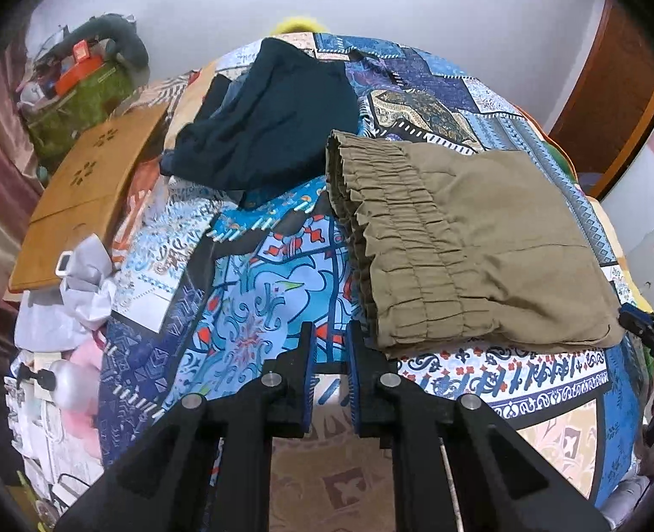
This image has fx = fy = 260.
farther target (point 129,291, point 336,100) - point 336,100
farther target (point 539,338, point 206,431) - point 539,338
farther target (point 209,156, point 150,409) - point 209,156
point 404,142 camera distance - 18 cm
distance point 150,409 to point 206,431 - 18 cm
